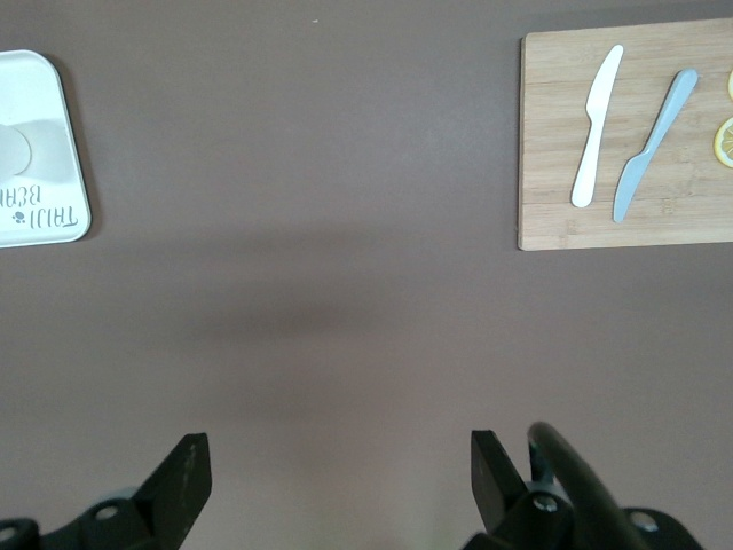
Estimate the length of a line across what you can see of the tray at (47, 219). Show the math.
Physical span ≈ 21.8 cm
Opposite edges: (45, 59), (45, 243)
Apparent span = 243 − 59 = 184 px
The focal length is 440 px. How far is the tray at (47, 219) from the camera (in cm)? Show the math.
Distance from the camera = focal length × physical span ÷ apparent span = 440 × 21.8 ÷ 184 = 52.1 cm
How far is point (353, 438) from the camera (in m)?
0.599
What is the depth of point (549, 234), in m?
0.520
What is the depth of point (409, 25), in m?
0.489
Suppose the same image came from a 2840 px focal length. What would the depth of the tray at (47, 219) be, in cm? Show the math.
Distance from the camera = focal length × physical span ÷ apparent span = 2840 × 21.8 ÷ 184 = 336.5 cm
